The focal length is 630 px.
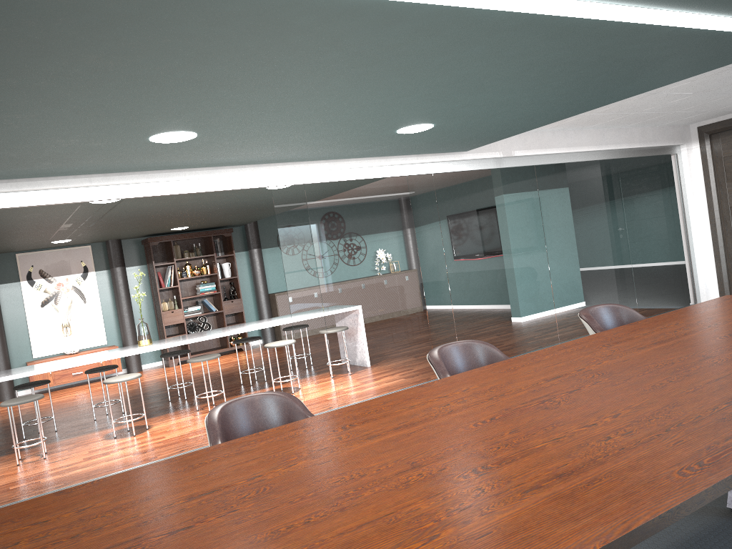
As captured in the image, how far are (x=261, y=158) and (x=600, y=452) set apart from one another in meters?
3.38

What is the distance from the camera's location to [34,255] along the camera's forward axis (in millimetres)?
9150

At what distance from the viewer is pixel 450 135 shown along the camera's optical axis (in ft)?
15.3

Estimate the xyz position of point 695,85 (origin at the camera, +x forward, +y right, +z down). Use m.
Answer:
(5.02, 2.61, -1.50)

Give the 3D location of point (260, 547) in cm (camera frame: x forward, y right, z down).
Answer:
(131, -22, 56)

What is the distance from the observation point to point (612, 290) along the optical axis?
22.2 ft

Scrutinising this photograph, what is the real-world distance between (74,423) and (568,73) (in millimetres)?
5720

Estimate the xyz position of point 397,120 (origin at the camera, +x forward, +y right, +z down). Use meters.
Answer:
(3.81, 0.19, -0.93)

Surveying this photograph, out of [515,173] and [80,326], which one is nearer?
[515,173]

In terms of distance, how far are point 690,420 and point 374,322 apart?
3.63 m

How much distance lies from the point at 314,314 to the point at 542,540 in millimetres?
3872

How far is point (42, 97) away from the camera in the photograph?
238 cm

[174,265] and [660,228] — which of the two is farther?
[174,265]

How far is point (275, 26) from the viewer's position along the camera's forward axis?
203 centimetres

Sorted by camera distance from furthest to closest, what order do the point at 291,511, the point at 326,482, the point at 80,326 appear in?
the point at 80,326
the point at 326,482
the point at 291,511

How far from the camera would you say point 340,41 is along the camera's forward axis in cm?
225

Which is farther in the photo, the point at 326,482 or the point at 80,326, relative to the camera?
the point at 80,326

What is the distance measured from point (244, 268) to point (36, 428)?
4806 mm

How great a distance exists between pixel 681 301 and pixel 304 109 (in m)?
5.89

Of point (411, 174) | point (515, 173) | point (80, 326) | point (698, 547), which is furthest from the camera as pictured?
point (80, 326)

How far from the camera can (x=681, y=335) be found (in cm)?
279

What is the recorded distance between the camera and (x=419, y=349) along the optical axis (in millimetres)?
5446

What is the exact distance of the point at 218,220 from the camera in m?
8.94
